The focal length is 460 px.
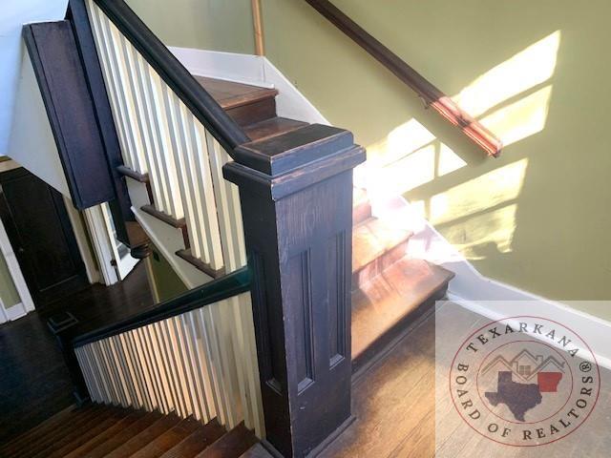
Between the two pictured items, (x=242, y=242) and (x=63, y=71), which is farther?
(x=63, y=71)

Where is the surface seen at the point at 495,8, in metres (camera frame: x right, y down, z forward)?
(0.68, -0.79, 1.66)

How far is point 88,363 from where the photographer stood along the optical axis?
10.4 ft

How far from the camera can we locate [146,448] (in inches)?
76.7

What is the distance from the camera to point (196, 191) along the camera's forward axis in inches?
65.1

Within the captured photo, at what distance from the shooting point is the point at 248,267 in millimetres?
1178

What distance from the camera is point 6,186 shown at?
5219mm

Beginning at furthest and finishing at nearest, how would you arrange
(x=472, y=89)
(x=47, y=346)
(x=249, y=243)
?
(x=47, y=346)
(x=472, y=89)
(x=249, y=243)

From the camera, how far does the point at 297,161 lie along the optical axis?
102 centimetres

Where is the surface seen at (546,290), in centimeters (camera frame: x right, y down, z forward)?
(98, 25, 187)

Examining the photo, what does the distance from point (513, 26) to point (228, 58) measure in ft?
5.44

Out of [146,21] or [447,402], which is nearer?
[447,402]

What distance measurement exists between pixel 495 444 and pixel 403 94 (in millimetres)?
1410

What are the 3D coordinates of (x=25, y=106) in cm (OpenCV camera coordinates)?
(-123, -54, 204)

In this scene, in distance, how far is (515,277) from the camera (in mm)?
1957

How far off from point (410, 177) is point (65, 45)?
155 cm

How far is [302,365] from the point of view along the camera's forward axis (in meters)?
1.25

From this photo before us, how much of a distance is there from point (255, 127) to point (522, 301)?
5.07 ft

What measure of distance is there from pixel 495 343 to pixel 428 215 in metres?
0.63

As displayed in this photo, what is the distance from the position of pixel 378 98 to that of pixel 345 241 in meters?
1.14

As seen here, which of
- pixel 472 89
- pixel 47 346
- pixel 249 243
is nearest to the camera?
pixel 249 243

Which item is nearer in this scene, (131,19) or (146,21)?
(131,19)

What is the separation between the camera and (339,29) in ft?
6.95
